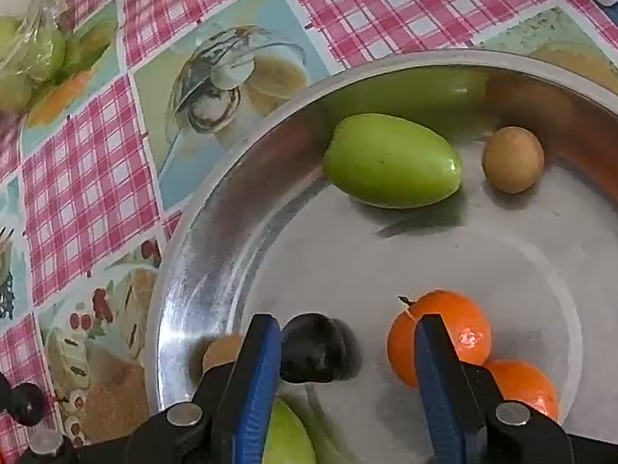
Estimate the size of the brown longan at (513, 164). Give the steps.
Actual size ≈ 2.6 cm
Endpoints: (513, 126), (513, 195)
Size in pixels = 195 − 126 = 69 px
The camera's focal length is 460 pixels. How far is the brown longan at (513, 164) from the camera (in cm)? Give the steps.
Depth = focal length × actual size / size in pixels = 460 × 2.6 / 69 = 17.3 cm
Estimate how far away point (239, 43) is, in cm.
25.7
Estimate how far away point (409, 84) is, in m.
0.18
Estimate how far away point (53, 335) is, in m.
0.24
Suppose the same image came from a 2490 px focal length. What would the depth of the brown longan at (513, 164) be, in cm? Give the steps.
Depth = focal length × actual size / size in pixels = 2490 × 2.6 / 69 = 93.8 cm
